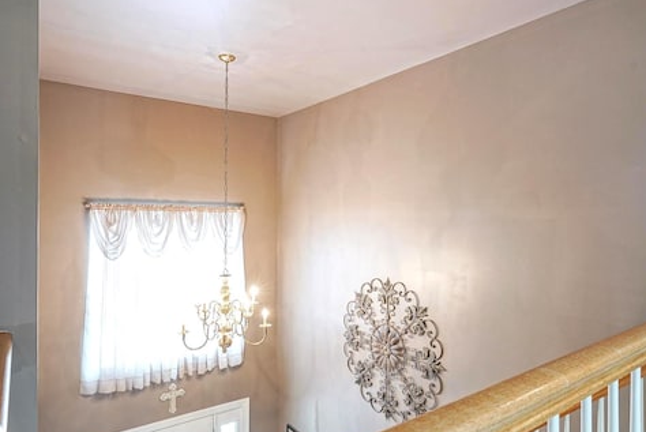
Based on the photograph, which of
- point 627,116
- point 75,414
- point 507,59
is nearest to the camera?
point 627,116

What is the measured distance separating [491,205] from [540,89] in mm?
765

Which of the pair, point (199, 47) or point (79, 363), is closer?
point (199, 47)

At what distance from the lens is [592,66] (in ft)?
7.60

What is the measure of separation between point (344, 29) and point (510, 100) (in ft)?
3.80

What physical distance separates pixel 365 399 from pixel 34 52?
359cm

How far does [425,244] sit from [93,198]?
303 centimetres

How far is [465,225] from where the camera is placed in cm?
301

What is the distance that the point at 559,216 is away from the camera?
246 centimetres

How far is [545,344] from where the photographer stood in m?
2.52

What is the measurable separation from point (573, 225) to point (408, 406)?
1.92 m

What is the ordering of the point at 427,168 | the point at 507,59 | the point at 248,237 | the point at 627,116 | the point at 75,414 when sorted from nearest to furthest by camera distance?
the point at 627,116 < the point at 507,59 < the point at 427,168 < the point at 75,414 < the point at 248,237

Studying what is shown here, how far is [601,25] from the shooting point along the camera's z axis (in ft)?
7.50

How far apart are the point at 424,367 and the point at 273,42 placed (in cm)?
262

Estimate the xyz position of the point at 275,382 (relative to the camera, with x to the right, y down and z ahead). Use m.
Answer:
(-0.54, 1.95, 5.15)

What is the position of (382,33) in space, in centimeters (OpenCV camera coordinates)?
(40, -121, 286)

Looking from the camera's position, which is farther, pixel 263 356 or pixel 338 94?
pixel 263 356

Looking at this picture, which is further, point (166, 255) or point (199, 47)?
point (166, 255)

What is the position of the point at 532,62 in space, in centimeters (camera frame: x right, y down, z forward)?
(128, -94, 261)

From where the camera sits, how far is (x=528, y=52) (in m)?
2.63

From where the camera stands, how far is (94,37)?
3019 mm

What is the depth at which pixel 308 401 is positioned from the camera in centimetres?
460

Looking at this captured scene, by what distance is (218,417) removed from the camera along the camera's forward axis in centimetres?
475
